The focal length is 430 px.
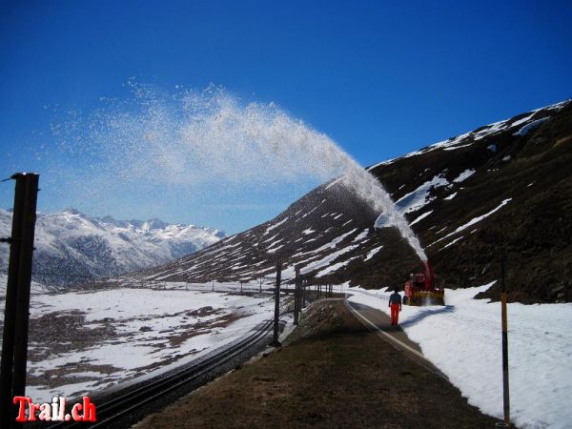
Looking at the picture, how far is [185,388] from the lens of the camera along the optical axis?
1825 centimetres

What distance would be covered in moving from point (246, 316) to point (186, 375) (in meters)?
36.9

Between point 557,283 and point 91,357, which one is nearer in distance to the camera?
point 557,283

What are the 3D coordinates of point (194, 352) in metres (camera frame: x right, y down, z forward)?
(-6.91, 10.34, 32.47)

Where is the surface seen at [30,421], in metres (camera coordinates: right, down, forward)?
(-8.70, 7.04, 14.70)

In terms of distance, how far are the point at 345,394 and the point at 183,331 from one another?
43.7 metres

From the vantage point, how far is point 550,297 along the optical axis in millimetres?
21750

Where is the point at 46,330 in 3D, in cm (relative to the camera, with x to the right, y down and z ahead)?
(-2928, 1414, 5281)

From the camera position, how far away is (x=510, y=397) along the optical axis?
825 cm

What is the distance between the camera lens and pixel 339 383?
37.2ft

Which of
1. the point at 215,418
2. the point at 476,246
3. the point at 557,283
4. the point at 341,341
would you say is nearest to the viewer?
the point at 215,418

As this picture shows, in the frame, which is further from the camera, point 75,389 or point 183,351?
point 183,351

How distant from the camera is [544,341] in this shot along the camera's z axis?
12.0 m

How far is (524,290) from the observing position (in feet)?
79.6

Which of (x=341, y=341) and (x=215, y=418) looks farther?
(x=341, y=341)

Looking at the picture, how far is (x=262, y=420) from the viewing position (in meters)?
8.68

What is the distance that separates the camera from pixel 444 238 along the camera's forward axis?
61469 millimetres

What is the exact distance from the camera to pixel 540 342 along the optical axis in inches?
468

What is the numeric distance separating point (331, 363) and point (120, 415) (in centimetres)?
741

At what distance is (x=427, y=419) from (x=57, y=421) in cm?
1265

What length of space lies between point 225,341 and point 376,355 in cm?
2258

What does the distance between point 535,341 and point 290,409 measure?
744 centimetres

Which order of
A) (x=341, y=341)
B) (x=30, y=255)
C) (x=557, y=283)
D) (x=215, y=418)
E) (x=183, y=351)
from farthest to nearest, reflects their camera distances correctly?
(x=183, y=351)
(x=557, y=283)
(x=341, y=341)
(x=215, y=418)
(x=30, y=255)
